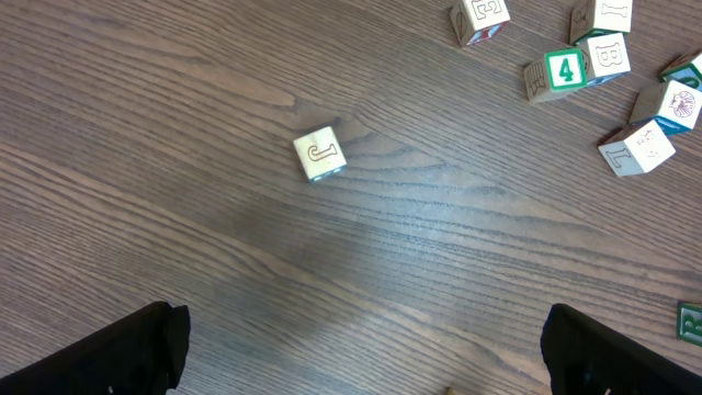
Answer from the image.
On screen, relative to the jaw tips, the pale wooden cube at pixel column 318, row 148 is higher.
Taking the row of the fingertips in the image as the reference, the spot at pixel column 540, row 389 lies below it.
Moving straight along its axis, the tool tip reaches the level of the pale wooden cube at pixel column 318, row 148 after 17 cm.
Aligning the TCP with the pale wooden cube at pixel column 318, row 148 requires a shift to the left.
